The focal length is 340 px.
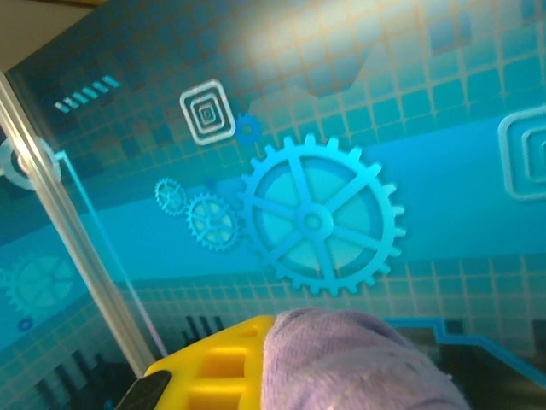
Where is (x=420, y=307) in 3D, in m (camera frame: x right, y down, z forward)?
(0.236, 0.160, 0.538)

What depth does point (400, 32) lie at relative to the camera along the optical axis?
1.329 feet

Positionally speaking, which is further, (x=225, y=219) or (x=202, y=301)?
(x=202, y=301)

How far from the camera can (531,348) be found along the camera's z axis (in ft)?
1.597

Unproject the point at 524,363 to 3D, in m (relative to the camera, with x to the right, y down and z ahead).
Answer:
(0.378, 0.234, 0.500)

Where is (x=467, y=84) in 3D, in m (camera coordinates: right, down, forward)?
(0.233, -0.148, 0.398)

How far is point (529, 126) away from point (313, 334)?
0.444 meters

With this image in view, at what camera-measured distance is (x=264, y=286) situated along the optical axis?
65.8 cm

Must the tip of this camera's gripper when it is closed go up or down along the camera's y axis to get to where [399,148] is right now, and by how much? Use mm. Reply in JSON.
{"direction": "up", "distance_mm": 117}

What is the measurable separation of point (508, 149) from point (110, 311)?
0.920 meters

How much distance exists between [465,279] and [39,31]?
0.832 m

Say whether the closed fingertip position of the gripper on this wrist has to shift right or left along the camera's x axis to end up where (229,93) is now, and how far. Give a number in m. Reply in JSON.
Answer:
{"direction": "left", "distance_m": 0.071}

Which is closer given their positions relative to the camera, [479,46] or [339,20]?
[479,46]

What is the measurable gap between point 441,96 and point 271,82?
232 millimetres

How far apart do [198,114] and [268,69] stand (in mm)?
149

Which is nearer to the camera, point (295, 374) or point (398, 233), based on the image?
point (295, 374)

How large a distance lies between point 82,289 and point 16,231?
7.94 inches

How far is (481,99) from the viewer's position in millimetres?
397

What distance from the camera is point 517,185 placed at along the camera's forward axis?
417mm

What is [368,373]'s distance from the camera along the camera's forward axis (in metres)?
0.061

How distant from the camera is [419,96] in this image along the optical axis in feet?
1.391

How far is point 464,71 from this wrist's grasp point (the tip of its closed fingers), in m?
0.425

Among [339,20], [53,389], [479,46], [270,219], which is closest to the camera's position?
[479,46]

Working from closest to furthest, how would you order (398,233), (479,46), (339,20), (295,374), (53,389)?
(295,374) < (479,46) < (339,20) < (398,233) < (53,389)

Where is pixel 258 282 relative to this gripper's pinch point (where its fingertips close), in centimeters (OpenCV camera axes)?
(-3.2, 11.1, 56.6)

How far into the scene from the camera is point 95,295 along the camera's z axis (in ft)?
2.787

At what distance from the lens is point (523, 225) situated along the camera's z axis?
1.417 ft
